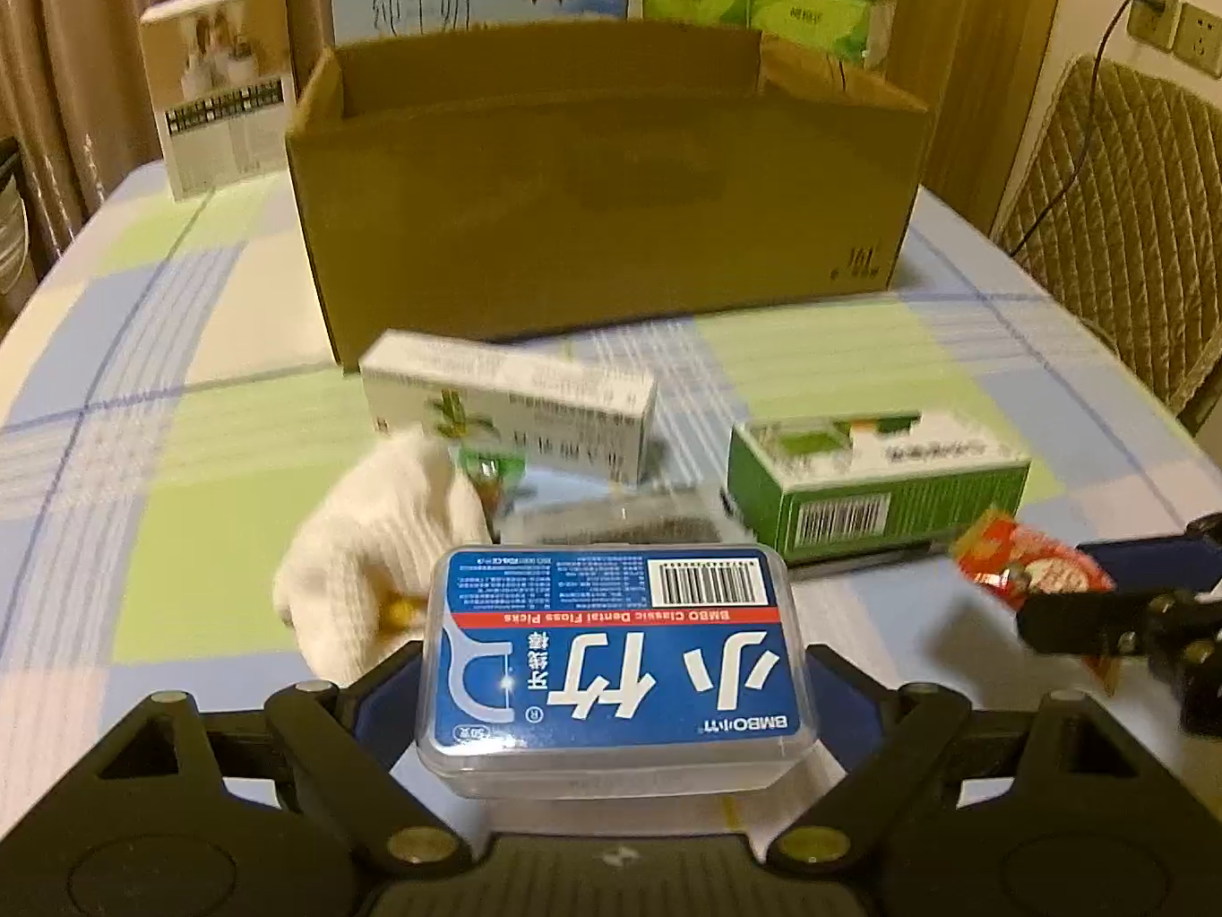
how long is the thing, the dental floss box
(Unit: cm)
7.7
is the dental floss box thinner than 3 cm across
No.
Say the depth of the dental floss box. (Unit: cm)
13.0
